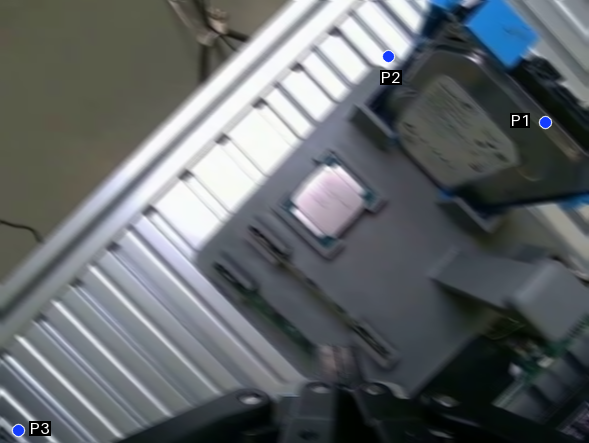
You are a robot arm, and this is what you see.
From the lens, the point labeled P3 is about 32.9 cm away.
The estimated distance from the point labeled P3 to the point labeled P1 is 41.4 cm.
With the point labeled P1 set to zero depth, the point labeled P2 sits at 15.3 cm.
